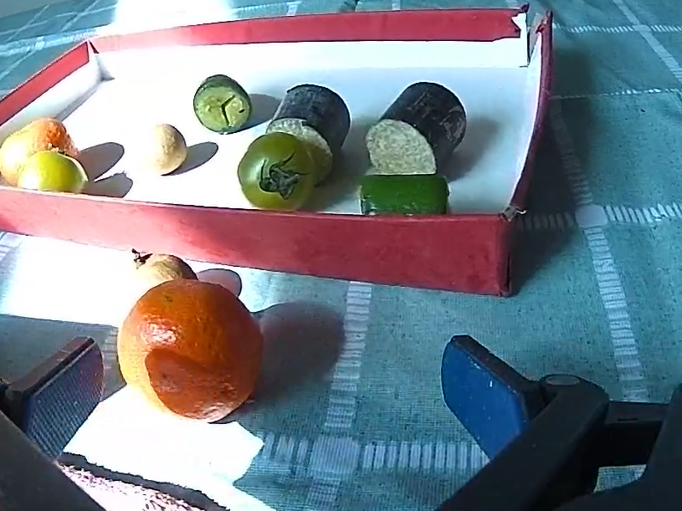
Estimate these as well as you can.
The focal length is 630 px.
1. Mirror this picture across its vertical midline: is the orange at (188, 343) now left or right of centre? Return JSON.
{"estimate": "right"}
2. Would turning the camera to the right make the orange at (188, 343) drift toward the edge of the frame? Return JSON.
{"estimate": "yes"}
